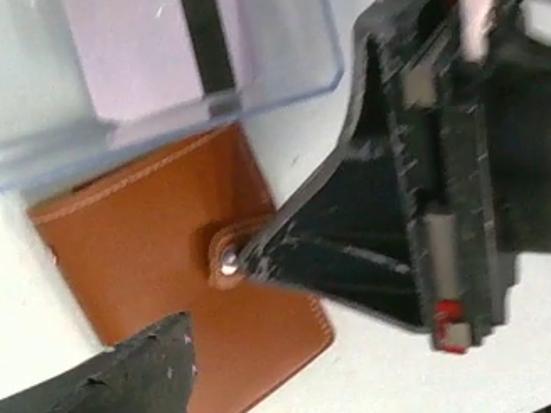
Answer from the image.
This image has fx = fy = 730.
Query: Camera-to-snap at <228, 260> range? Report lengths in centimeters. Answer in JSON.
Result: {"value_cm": 26.8}
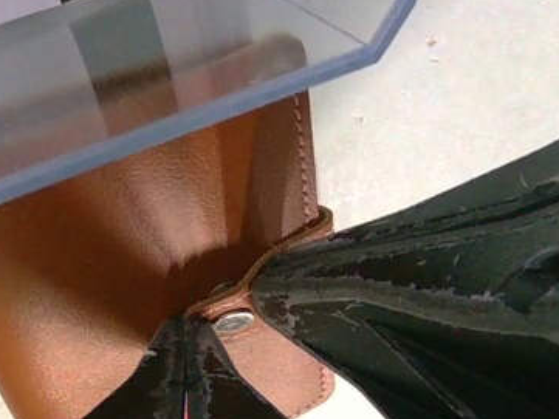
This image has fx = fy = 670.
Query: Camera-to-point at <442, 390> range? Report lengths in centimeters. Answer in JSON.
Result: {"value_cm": 10.8}
